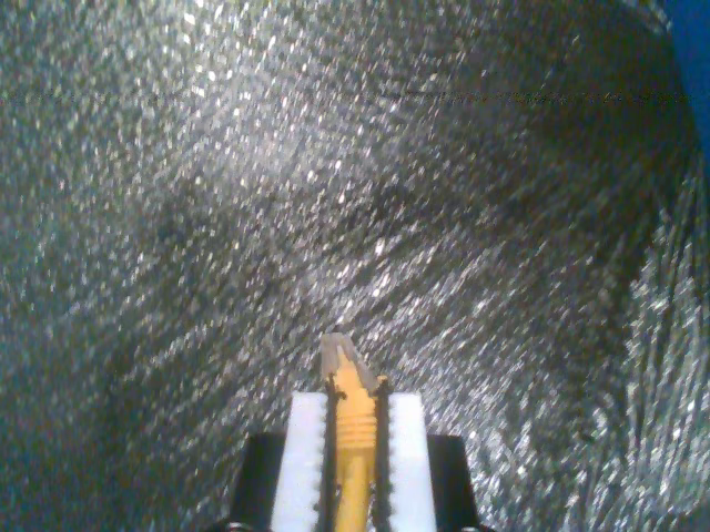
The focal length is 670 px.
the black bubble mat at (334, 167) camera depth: 12 inches
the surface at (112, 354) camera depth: 11 inches
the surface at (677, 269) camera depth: 13 inches
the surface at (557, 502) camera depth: 12 inches
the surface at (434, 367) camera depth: 12 inches
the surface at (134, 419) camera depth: 11 inches
